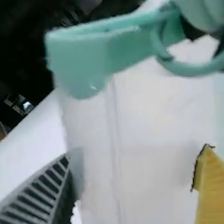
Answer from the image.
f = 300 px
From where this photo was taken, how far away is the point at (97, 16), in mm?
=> Approx. 654 mm.
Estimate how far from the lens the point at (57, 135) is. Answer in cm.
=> Approx. 46.5 cm.
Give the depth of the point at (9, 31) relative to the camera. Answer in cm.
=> Approx. 56.4 cm.
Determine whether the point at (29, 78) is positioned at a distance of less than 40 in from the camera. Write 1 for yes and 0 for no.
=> 1
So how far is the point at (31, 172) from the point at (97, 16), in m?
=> Approx. 0.378 m.
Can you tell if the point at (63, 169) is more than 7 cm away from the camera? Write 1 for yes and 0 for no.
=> 1
